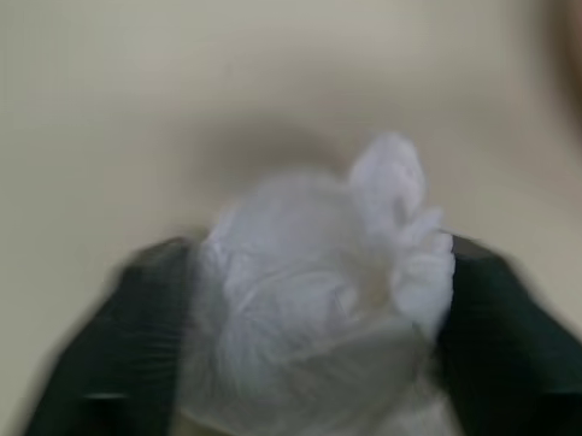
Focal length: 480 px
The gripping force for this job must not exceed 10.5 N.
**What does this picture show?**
A blurry close-up shows a crumpled, thin white material between two dark gripper fingers, over a pale, plain surface.

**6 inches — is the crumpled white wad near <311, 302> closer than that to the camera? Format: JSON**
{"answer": true}

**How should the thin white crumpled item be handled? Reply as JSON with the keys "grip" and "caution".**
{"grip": "gentle but secure", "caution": "avoid tugging sharply, as it may tear"}

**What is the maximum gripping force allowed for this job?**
10.5 N

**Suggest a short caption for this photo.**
Crumpled white wad in a gripper

